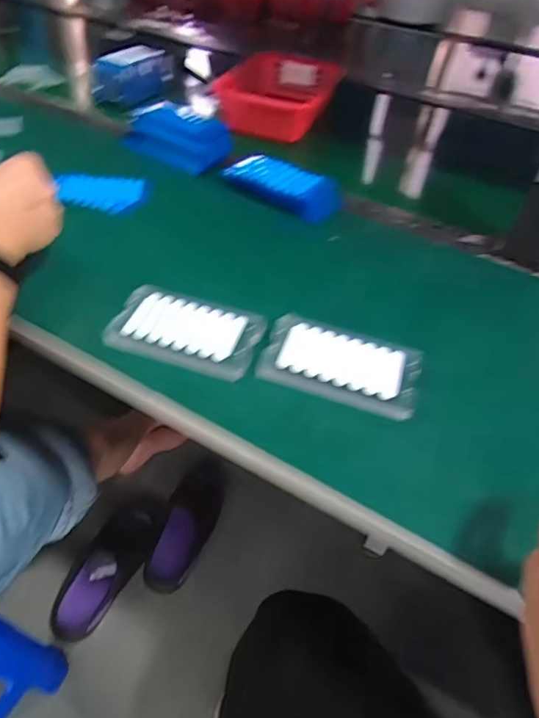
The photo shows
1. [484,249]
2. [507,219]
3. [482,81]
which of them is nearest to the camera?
[484,249]

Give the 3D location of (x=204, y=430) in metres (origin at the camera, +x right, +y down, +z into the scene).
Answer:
(-0.050, 0.054, 0.381)

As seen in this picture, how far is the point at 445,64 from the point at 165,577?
2.54 metres

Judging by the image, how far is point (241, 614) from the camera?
3.265 ft

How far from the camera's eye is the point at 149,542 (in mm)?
1012

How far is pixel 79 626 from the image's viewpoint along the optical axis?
35.86 inches

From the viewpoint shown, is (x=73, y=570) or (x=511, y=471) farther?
(x=73, y=570)

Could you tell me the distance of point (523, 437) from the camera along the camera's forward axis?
59.2 centimetres

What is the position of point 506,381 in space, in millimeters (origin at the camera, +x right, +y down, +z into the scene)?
(269, 24, 592)

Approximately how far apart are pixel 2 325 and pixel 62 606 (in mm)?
733

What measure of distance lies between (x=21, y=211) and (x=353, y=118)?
0.75m

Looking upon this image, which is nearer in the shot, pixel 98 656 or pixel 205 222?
pixel 205 222

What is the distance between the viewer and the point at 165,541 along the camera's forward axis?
3.345 ft

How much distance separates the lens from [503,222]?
708 millimetres

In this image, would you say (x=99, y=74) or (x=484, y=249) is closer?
(x=484, y=249)

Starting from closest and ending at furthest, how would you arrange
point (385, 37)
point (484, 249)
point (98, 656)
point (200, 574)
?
point (484, 249) → point (98, 656) → point (200, 574) → point (385, 37)

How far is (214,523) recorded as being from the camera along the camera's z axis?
1.05 m

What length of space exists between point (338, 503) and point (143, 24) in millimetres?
1327

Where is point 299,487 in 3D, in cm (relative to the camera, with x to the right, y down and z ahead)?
(2.0, 8.9, 35.8)

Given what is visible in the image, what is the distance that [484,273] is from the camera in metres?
0.56

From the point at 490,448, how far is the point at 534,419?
0.06 m

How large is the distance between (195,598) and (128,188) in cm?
78.6

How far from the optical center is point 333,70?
840 millimetres
